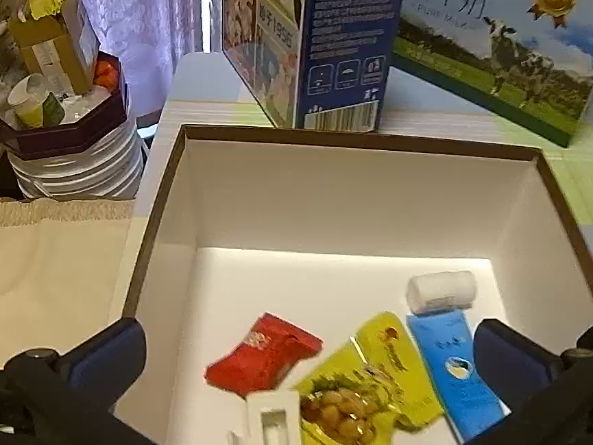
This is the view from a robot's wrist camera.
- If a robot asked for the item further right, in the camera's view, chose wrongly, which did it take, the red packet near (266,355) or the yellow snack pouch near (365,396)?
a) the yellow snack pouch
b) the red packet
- b
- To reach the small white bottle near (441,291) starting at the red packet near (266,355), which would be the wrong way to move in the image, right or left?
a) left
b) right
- a
